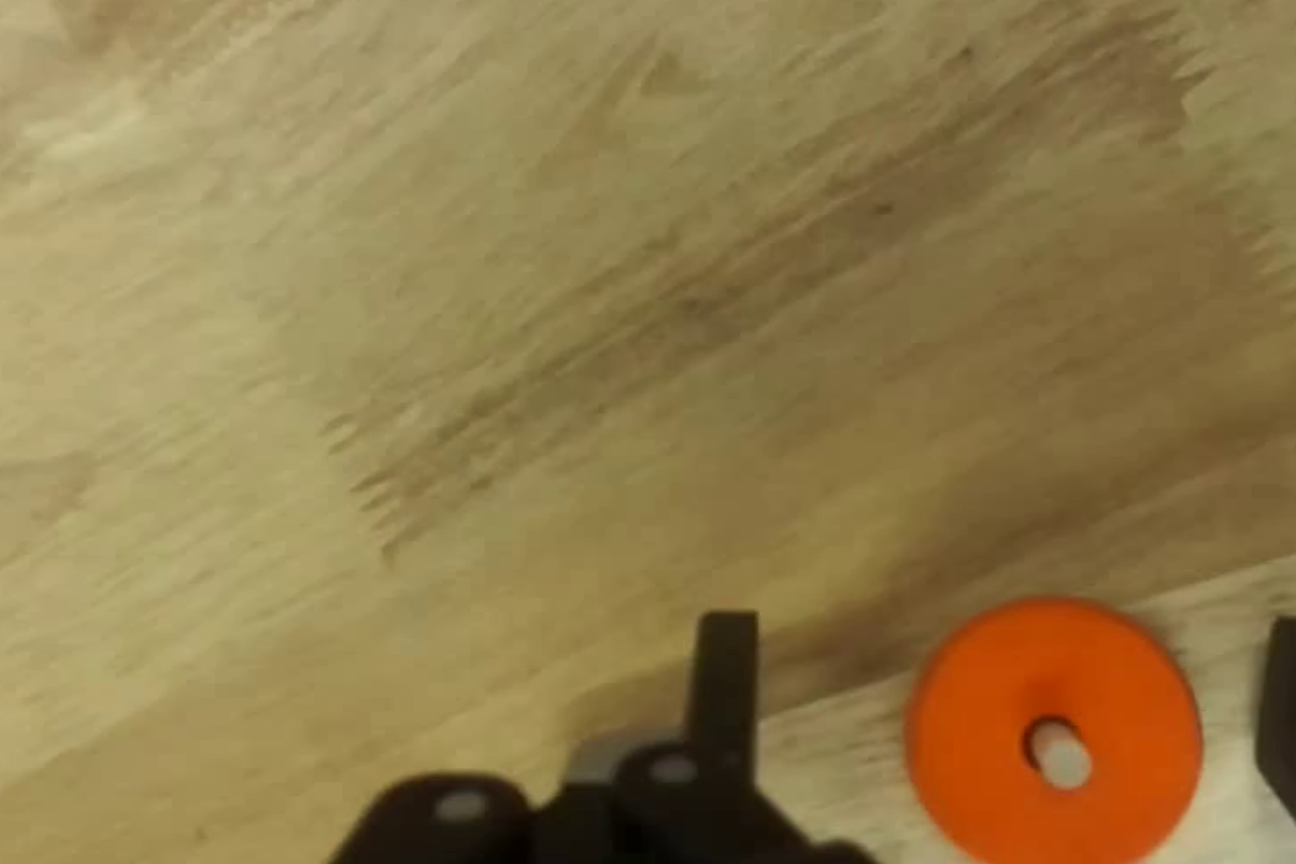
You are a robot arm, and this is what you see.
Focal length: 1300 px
> How much is the width of the disc near (1133, 738)? Use a full sentence.
Side to side, the width of the disc near (1133, 738) is about 4.0 cm.
